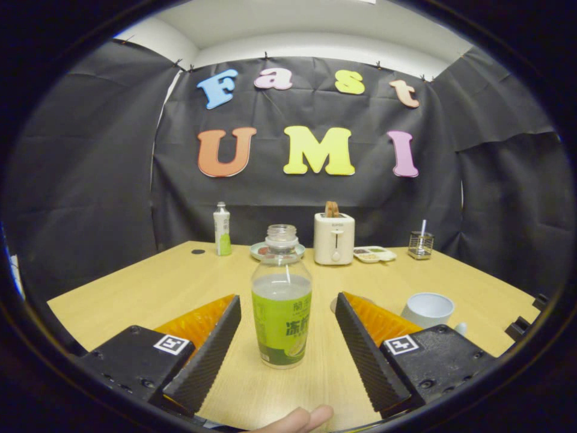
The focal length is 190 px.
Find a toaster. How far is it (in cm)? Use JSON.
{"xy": [332, 236], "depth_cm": 56.1}
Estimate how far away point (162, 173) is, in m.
0.793
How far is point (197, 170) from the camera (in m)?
0.839
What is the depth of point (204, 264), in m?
0.547
